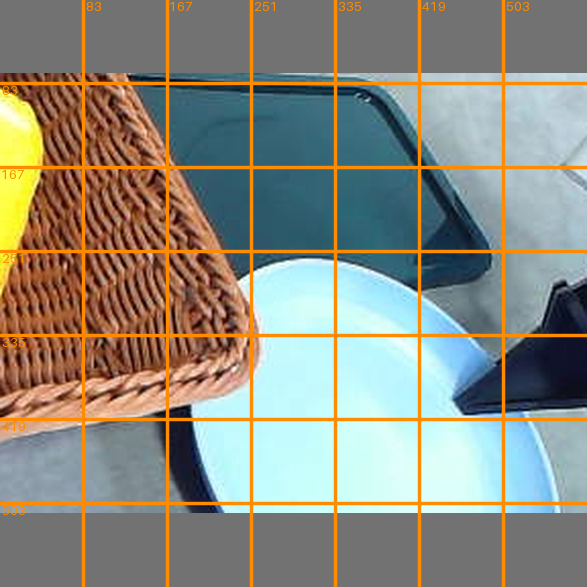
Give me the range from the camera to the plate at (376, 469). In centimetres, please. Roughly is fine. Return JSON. {"answer_cm": 44}
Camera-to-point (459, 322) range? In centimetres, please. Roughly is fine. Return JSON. {"answer_cm": 55}
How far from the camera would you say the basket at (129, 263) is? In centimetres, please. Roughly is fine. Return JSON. {"answer_cm": 39}
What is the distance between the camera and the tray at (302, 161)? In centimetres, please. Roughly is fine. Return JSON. {"answer_cm": 56}
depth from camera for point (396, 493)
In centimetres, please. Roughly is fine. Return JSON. {"answer_cm": 44}
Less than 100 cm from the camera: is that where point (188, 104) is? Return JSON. {"answer": true}
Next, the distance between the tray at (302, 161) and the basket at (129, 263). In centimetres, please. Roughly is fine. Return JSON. {"answer_cm": 20}
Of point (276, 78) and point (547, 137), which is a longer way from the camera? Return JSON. {"answer": "point (547, 137)"}
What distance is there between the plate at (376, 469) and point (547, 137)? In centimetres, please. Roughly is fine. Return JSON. {"answer_cm": 42}
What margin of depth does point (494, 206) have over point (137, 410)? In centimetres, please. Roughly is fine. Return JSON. {"answer_cm": 33}
